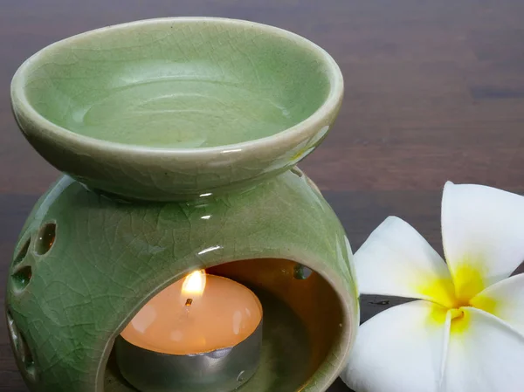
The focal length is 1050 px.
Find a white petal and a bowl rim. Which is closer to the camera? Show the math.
White petal: at (402, 264), depth ≈ 29.6 cm
Bowl rim: at (160, 150), depth ≈ 21.7 cm
Comparison: 21.7 < 29.6
Closer: bowl rim
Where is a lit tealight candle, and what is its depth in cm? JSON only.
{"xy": [196, 316], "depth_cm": 29.2}
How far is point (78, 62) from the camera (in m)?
0.263
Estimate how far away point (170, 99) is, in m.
0.265
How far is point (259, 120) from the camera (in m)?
0.253
